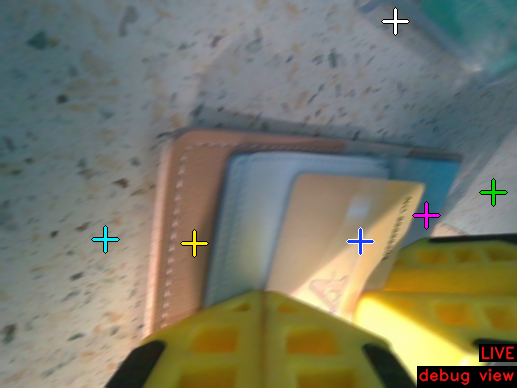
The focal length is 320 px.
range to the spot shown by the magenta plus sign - 14.0 cm
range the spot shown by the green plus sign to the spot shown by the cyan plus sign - 29.4 cm
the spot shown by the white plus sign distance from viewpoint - 9.5 cm
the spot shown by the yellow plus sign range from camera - 7.2 cm
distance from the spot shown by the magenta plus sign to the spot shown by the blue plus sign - 5.5 cm
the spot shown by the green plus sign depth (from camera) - 25.4 cm
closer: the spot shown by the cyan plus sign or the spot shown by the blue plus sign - the spot shown by the cyan plus sign
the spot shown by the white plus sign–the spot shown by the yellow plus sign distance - 8.8 cm
